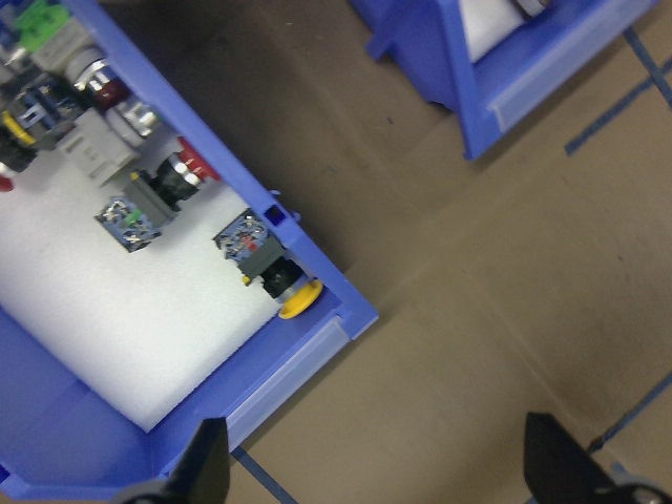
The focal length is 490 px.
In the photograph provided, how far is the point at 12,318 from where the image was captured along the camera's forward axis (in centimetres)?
35.3

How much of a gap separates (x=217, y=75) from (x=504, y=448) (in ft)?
1.309

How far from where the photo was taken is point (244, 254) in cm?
32.3

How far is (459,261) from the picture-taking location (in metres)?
0.410

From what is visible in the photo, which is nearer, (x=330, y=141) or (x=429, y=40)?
(x=429, y=40)

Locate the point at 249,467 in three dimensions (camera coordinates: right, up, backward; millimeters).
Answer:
(-76, -181, -406)

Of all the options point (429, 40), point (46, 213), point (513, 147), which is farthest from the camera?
point (513, 147)

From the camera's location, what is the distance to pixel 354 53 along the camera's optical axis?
1.241ft

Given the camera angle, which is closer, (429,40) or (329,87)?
(429,40)

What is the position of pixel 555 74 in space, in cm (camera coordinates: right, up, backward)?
(14.2, 11.7, -31.9)

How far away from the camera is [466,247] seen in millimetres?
409

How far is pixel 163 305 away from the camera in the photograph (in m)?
0.371

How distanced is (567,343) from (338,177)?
0.826ft

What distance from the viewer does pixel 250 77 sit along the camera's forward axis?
0.370 m

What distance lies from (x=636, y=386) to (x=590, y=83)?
0.277 meters

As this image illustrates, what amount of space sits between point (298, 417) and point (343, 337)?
12.6cm

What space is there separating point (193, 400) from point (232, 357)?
0.042m

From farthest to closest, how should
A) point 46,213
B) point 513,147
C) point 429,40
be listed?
point 513,147 → point 46,213 → point 429,40

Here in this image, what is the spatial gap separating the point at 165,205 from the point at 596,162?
0.351 m

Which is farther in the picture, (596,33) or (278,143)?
(278,143)

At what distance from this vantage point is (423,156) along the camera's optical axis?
0.395 meters

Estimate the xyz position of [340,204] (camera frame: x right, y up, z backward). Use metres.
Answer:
(0.000, 0.038, -0.391)

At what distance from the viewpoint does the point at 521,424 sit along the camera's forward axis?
43.6 cm
